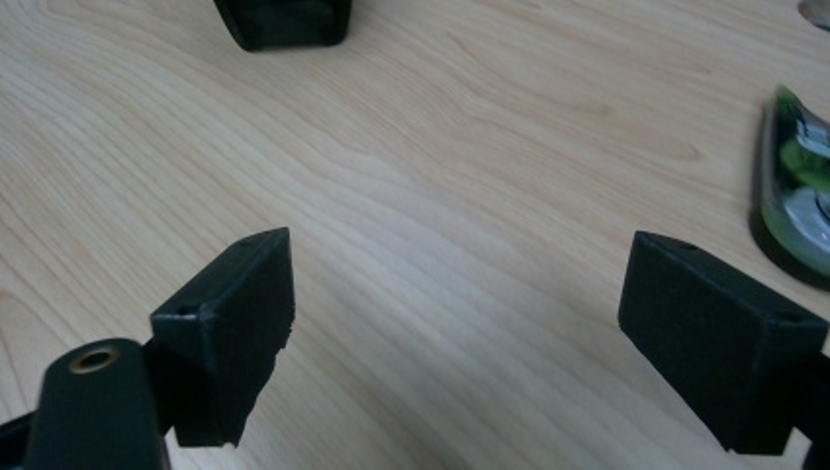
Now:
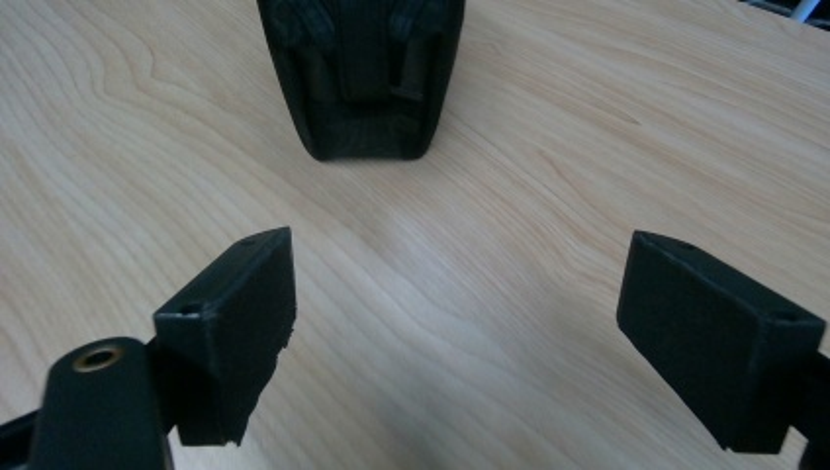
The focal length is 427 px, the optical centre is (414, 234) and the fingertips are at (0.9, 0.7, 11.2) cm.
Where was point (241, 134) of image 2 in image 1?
[179, 37]
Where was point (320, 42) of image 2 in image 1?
out of view
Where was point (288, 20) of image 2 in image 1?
out of view
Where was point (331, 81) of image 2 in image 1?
out of view
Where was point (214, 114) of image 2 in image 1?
[154, 23]
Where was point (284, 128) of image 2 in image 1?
[218, 30]
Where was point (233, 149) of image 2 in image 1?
[172, 48]
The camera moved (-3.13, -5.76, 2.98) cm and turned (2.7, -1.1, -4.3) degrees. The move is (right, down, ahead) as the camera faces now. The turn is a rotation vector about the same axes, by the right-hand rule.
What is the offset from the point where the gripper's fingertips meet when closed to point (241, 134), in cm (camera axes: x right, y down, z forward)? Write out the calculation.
Same point in image 1: (179, 37)
Lens distortion: small
Without the rotation = (179, 37) rotated by (-2.7, 1.1, 4.3) degrees = (208, 47)
Disparity in y = 47 − 134 = -87 px
Pixels from centre = 47 − 234 = -187 px
Depth = (focal length × move down − pixels from centre × move ahead) ÷ disparity = (427 × (-5.76) − (-187) × 2.98) ÷ (-87) = (-2459.52 − (-557.26)) ÷ (-87) = -1902.26 ÷ (-87) = 21.9 cm
Right of the camera = (x − centre x) × depth ÷ focal length = (241 − 414) × 21.9 ÷ 427 = -8.9 cm
Down from the camera = (y − centre y) × depth ÷ focal length = (134 − 234) × 21.9 ÷ 427 = -5.1 cm
From the fingertips = (right, down, depth) − fingertips = (-8.9, -5.1, 21.9) − (0.9, 0.7, 11.2) = (-9.8, -5.8, 10.7) cm
Between the fingers? no
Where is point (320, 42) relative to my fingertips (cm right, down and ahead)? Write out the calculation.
Same point in image 1: out of view, so can't triangulate
Estimated depth ≈ 15.6 cm
Right of the camera = (x − centre x) × depth ÷ focal length = (320 − 414) × 15.6 ÷ 427 = -3.4 cm
Down from the camera = (y − centre y) × depth ÷ focal length = (42 − 234) × 15.6 ÷ 427 = -7.0 cm
From the fingertips = (right, down, depth) − fingertips = (-3.4, -7.0, 15.6) − (0.9, 0.7, 11.2) = (-4.3, -7.7, 4.4) cm
Between the fingers? no
